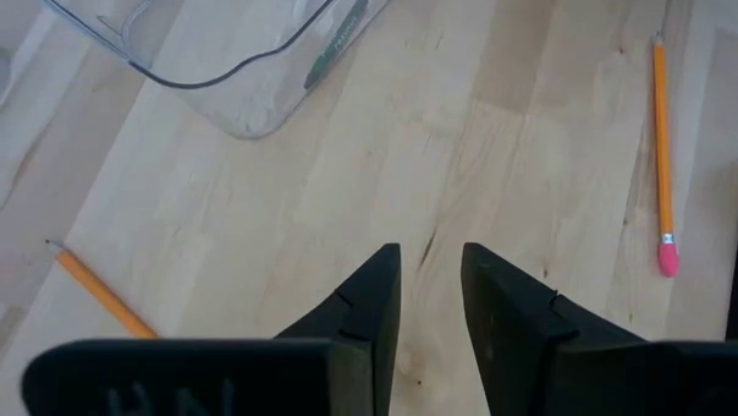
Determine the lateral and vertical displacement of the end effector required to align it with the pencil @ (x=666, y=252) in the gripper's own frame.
Shift 19.1 centimeters to the right and 8.0 centimeters down.

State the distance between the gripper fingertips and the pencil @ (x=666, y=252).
My estimate: 26.5 centimeters.

